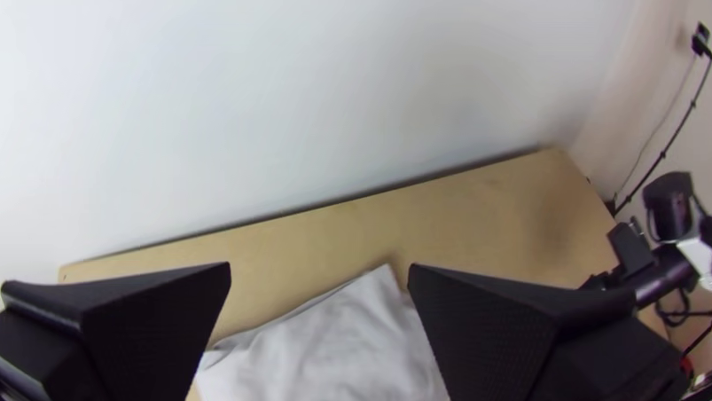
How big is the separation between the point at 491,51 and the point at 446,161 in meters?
0.253

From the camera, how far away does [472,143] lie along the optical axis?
0.606 meters

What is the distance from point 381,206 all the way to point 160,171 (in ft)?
1.186

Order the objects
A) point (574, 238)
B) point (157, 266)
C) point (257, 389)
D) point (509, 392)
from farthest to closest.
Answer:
point (574, 238) → point (157, 266) → point (257, 389) → point (509, 392)

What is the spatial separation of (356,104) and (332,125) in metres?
0.047

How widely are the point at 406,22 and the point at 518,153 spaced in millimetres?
543

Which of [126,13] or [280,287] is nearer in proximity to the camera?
[126,13]

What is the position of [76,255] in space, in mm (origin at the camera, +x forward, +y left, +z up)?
(391, 519, -113)

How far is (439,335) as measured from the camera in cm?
8.8

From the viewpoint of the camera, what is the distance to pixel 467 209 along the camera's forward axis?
54.2cm

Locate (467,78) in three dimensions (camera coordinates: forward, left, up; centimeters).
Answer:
(45.7, -19.0, 19.9)

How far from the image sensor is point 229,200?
461 mm

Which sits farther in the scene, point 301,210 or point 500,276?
point 301,210

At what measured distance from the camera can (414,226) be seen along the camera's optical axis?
515mm

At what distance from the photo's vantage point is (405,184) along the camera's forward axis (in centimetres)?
62.1

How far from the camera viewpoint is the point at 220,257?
1.479 ft

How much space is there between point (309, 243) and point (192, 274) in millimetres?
412

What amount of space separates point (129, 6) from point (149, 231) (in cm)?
37.1

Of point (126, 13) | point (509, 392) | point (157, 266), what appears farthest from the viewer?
point (157, 266)

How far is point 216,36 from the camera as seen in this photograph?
266 millimetres

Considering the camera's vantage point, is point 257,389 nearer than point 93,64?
No

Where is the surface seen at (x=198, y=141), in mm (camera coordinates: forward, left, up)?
(358, 204, 77)

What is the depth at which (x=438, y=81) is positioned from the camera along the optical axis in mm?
440
